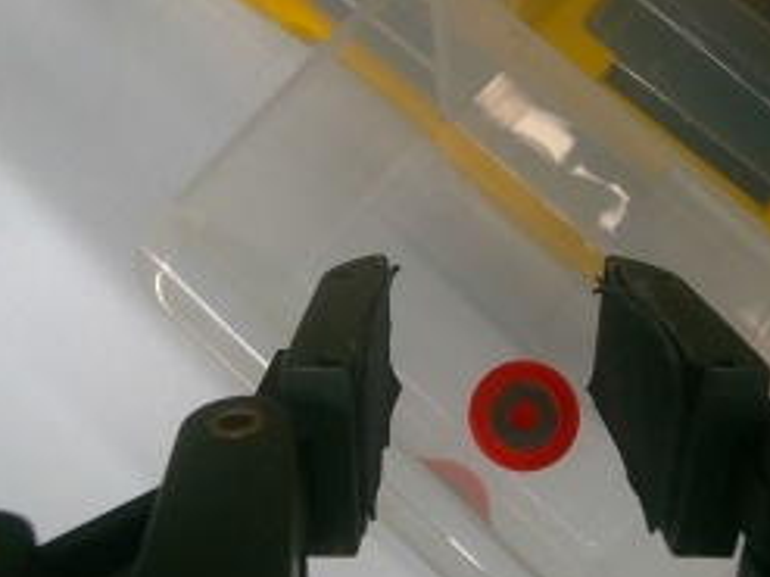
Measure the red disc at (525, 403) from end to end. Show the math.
True size ≈ 2.9 cm
Opposite edges: (525, 360), (525, 469)
Size in the image = 469 - 360 = 109 px
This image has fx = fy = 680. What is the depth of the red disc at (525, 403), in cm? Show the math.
Distance from the camera = focal length × true size / size in the image = 680 × 2.9 / 109 = 18.1 cm
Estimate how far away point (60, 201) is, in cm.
31.4
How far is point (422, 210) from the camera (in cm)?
31.3
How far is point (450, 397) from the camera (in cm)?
30.0
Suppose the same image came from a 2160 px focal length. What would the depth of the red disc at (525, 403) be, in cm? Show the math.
Distance from the camera = focal length × true size / size in the image = 2160 × 2.9 / 109 = 57.5 cm
